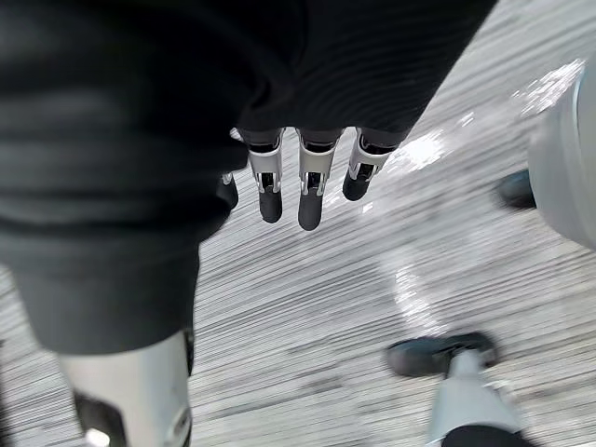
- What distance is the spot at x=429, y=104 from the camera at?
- 49.4 cm
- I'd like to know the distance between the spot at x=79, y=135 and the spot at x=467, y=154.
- 56.2 cm
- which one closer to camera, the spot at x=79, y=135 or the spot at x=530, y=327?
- The spot at x=79, y=135
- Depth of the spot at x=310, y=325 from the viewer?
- 55.5 cm
